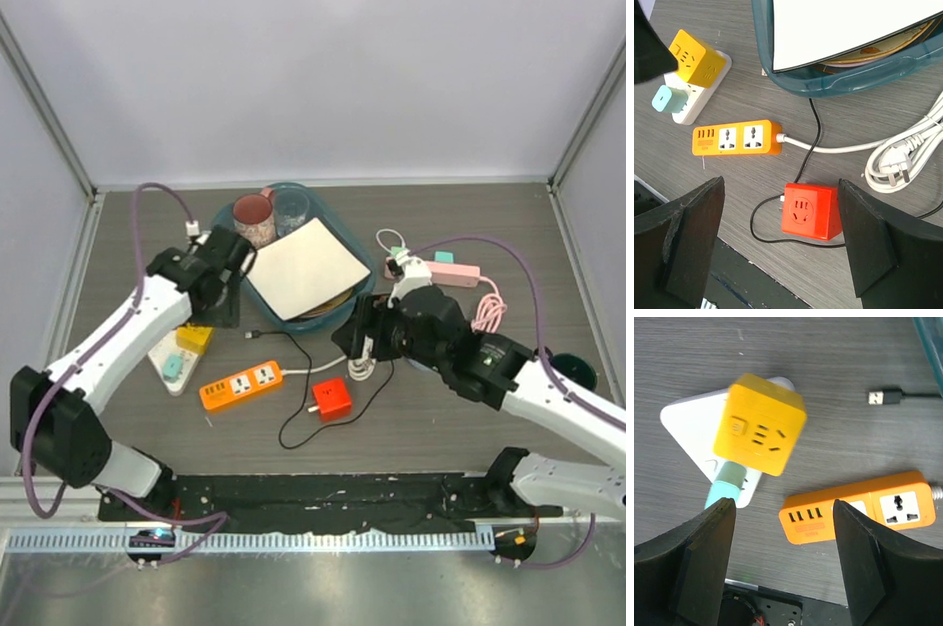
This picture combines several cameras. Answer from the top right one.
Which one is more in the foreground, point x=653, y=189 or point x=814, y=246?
Point x=814, y=246.
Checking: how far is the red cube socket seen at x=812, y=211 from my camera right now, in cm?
About 28.9 centimetres.
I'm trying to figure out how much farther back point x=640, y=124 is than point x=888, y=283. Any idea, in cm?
About 48.0 centimetres.
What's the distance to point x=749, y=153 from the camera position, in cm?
About 37.2 centimetres.
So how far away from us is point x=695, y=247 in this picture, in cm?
About 10.3 centimetres.
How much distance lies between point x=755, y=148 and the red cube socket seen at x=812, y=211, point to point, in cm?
About 13.1 centimetres.
